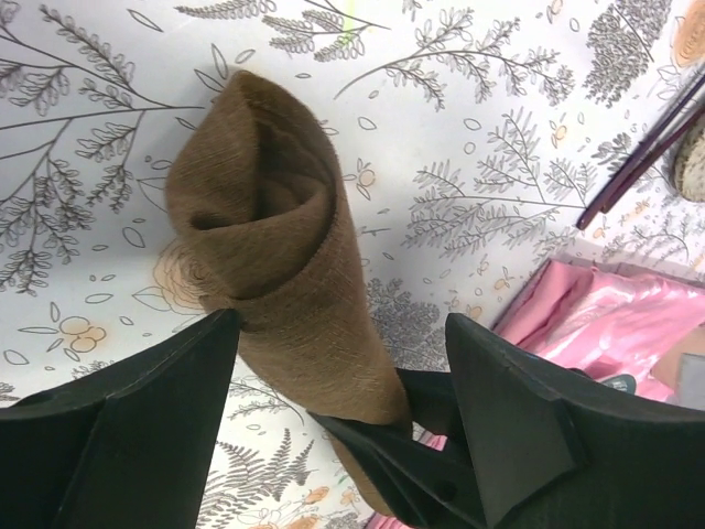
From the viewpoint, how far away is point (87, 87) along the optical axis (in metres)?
0.12

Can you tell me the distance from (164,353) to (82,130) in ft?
0.25

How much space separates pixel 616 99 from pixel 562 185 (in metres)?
0.05

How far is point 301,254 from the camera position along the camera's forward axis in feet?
0.45

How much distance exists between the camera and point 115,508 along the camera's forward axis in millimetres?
74

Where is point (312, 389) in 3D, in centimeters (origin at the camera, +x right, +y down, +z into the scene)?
(-1.2, 4.8, 17.0)

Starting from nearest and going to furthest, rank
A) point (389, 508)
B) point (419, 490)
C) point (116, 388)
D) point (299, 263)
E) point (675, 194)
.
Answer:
point (116, 388) → point (299, 263) → point (419, 490) → point (389, 508) → point (675, 194)

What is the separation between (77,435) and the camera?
62mm

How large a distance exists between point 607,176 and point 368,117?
0.606ft

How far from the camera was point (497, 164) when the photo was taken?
0.22 m

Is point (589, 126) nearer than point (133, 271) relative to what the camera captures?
No

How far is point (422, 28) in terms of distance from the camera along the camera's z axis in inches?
6.31

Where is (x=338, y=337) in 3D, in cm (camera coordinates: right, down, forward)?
(-0.2, 2.5, 15.5)

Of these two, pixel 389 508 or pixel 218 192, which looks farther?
pixel 389 508

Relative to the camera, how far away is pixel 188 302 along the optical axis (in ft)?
0.58

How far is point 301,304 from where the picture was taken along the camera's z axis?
0.14 meters

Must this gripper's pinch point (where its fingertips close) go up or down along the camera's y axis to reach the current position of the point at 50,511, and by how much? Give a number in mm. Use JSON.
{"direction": "down", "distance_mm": 17}

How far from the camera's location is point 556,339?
0.31 meters

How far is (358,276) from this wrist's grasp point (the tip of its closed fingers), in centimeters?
1.8

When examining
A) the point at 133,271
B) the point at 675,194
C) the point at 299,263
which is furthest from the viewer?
the point at 675,194

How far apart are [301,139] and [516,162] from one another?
13.1 centimetres

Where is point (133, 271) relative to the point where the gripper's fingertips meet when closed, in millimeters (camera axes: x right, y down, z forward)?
(-77, -17, 10)

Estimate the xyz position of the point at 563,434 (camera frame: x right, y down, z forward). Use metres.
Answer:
(0.036, 0.027, 0.069)

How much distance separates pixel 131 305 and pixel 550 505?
5.99 inches

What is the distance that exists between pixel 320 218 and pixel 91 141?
0.07 metres

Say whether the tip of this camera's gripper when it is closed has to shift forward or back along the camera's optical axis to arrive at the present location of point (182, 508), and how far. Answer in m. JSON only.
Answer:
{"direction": "back", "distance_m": 0.048}

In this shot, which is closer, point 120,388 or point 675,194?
point 120,388
